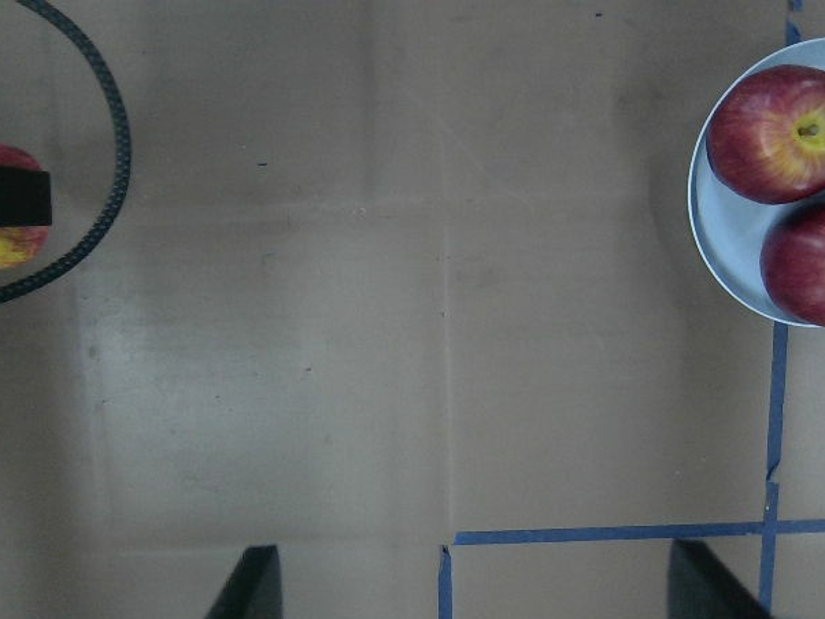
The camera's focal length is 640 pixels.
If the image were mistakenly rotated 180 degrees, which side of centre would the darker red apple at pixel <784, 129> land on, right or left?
left

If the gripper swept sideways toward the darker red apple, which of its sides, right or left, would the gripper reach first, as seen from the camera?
left

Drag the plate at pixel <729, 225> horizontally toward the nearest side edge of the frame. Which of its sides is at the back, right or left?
left

